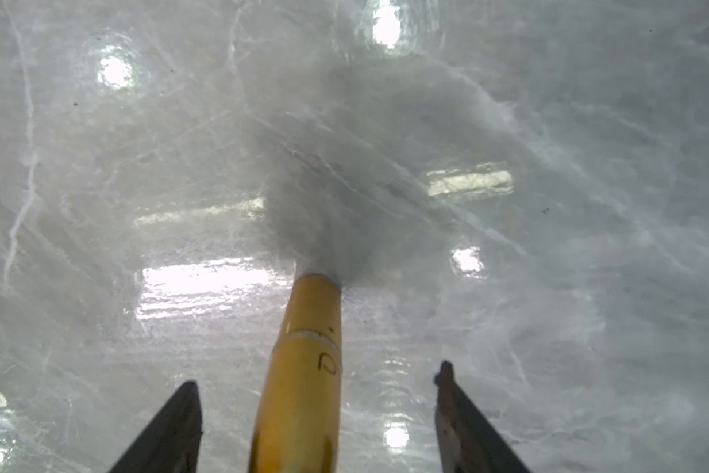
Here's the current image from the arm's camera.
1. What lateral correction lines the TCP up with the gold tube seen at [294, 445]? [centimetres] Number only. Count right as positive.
-0.5
